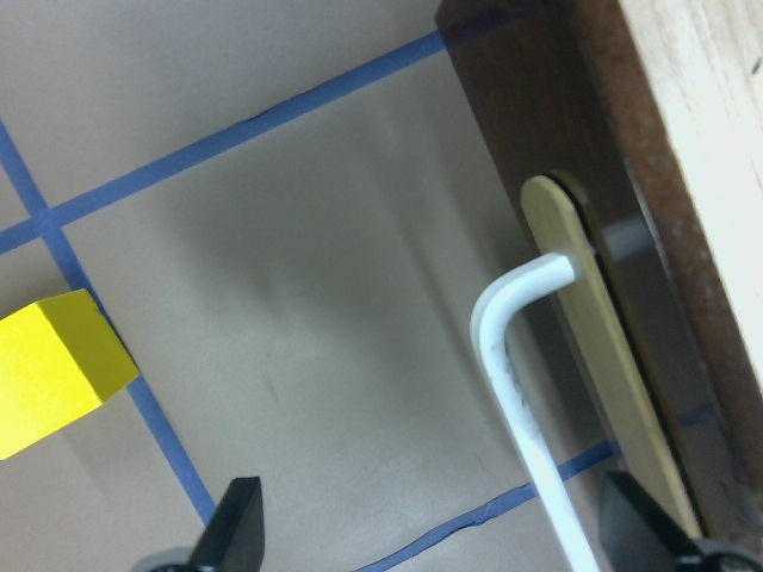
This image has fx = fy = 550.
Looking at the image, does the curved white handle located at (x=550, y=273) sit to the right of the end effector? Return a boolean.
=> True
